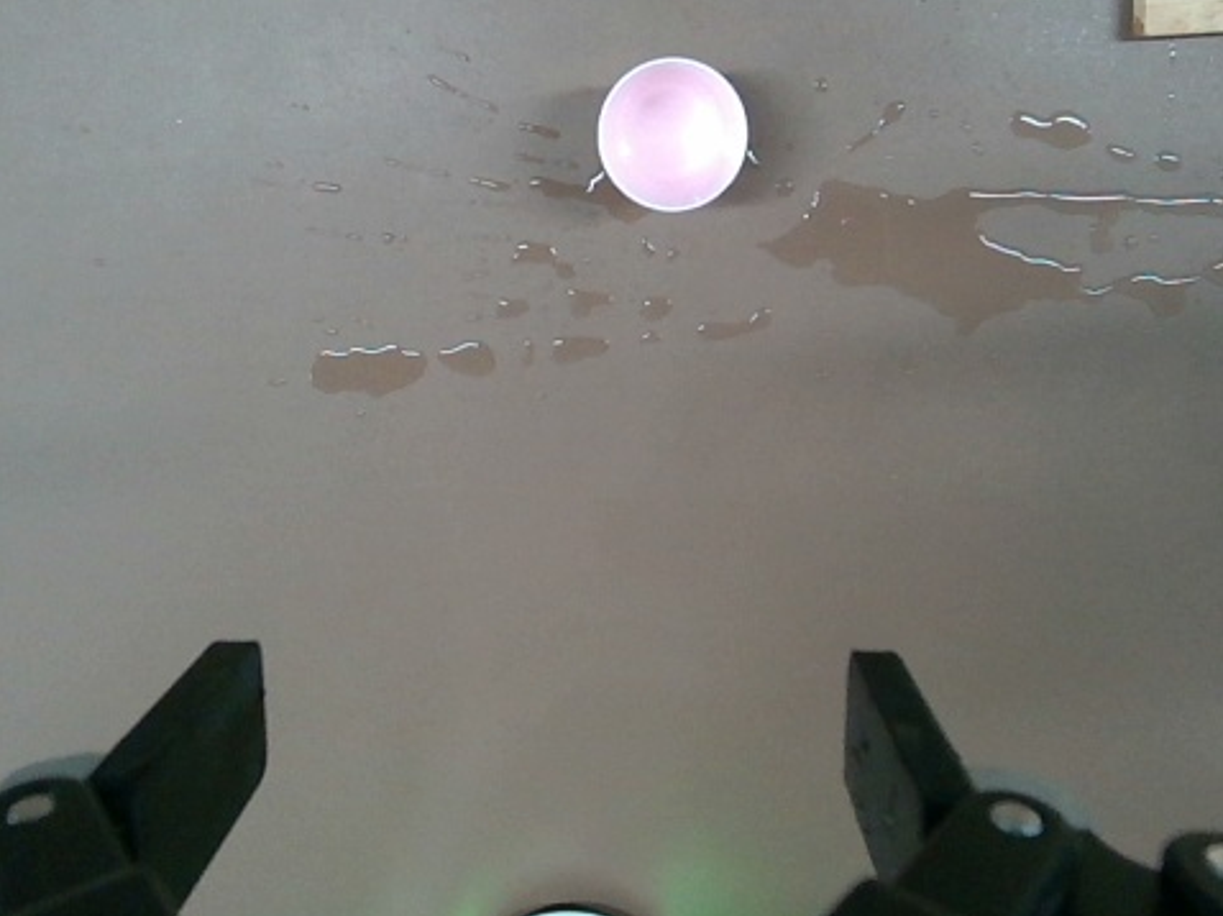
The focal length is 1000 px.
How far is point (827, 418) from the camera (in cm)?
62.2
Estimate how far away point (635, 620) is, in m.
0.66
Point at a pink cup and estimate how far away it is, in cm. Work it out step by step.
Position in the image: (671, 121)
Edge pixels: (672, 57), (672, 211)
Span in the image = 211 - 57 = 154 px
Real span ~ 7.9 cm
Depth = focal length * real span / span in the image = 1000 * 7.9 / 154 = 51.3 cm
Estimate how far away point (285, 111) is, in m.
0.59
